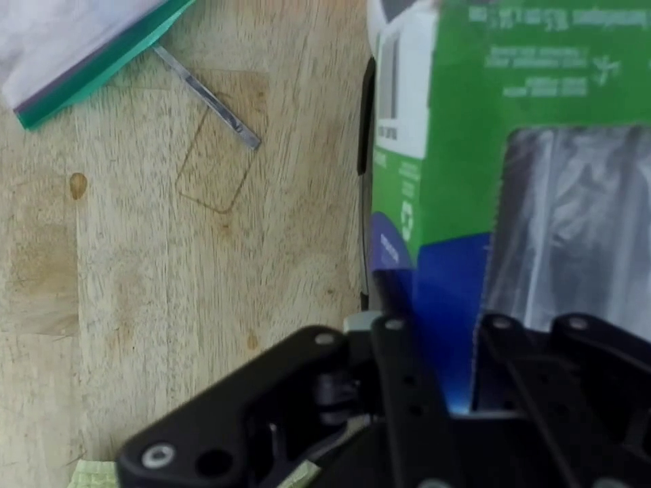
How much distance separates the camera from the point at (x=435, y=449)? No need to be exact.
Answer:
8 cm.
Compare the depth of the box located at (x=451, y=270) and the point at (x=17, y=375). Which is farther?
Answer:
The point at (x=17, y=375).
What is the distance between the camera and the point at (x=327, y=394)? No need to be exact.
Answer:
12 cm.
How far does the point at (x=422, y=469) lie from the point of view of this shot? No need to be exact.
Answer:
7 cm.
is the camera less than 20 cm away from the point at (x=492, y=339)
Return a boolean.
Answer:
True
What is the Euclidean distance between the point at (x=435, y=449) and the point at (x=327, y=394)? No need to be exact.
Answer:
5 cm.
